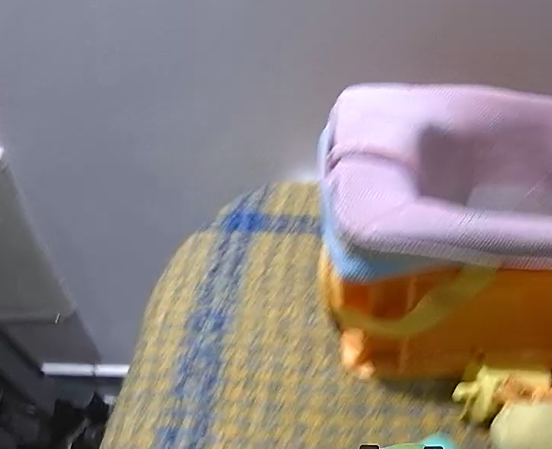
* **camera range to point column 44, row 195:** 23.6 inches.
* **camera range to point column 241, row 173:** 21.7 inches.
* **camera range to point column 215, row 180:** 22.1 inches.
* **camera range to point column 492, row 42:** 16.8 inches.
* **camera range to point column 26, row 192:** 23.5 inches.
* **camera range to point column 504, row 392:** 10.5 inches.
